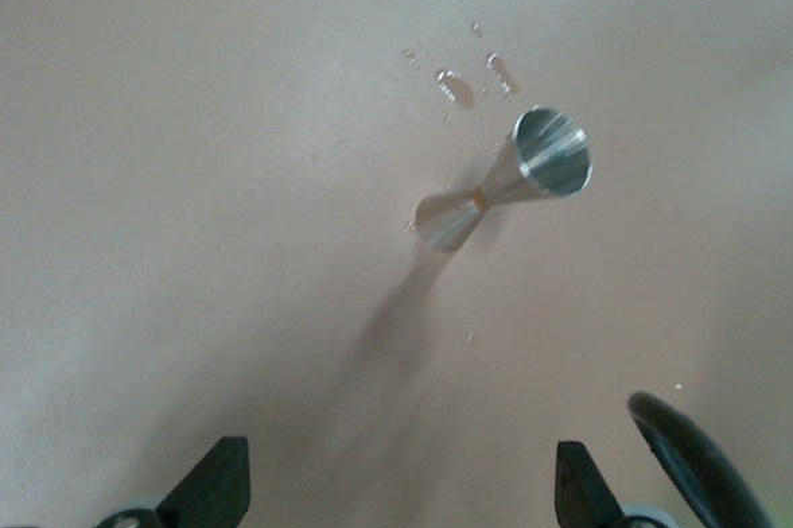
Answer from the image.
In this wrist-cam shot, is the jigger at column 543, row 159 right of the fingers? Yes
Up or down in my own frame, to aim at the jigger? Up
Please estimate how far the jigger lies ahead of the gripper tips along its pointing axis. 127 millimetres
